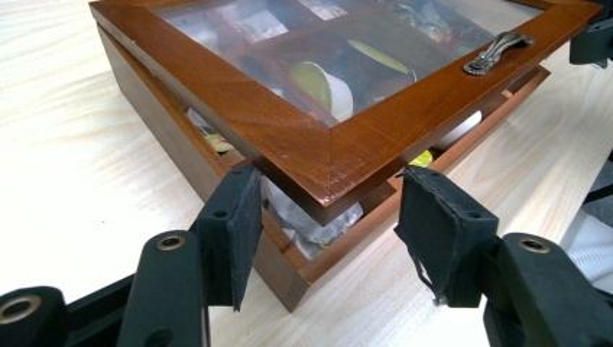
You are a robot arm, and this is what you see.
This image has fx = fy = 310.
> Range to pixel x=586, y=51?
1. 5.3 cm
2. 8.3 cm
3. 13.0 cm
4. 20.3 cm
4. 20.3 cm
> At what distance from the camera does pixel x=91, y=182 appear?
1. 17.8 cm
2. 8.3 cm
1. 17.8 cm
> Estimate the camera's range to pixel x=148, y=78.
1. 33.2 cm
2. 16.5 cm
2. 16.5 cm
